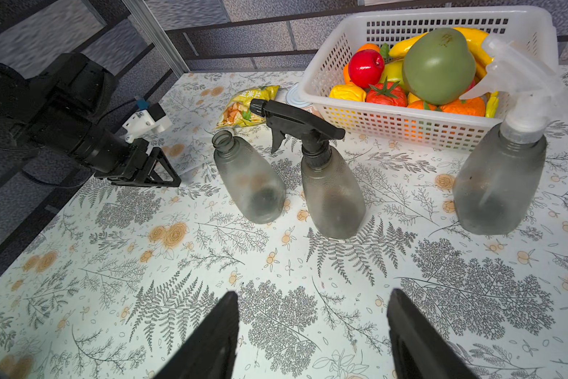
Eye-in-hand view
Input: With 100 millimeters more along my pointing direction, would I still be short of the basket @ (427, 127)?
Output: Yes.
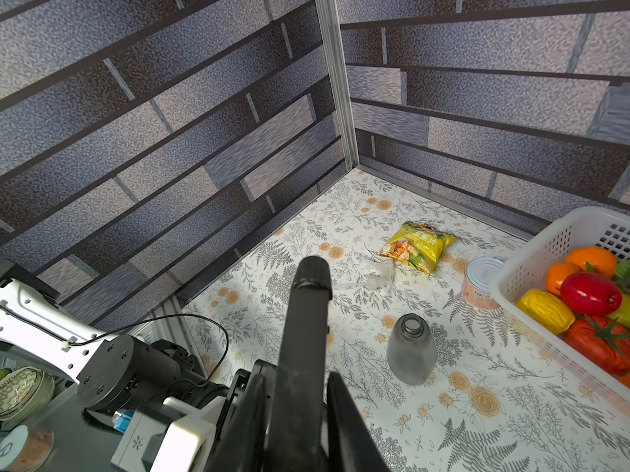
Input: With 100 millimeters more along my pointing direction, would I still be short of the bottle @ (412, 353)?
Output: Yes.
